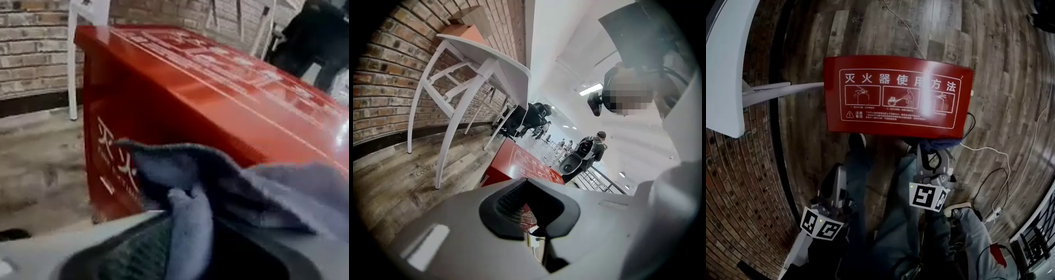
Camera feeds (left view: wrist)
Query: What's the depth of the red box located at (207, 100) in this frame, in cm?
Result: The red box located at (207, 100) sits about 12.2 centimeters away.
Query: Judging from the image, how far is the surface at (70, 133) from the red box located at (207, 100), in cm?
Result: Around 86.8 centimeters.
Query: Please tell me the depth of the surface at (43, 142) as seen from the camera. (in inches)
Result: The surface at (43, 142) sits about 29.6 inches away.
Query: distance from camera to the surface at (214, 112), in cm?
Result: The depth is 11.3 centimeters.
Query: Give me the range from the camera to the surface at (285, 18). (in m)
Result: It's about 1.582 meters away.
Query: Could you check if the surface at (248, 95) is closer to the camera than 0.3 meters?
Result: yes
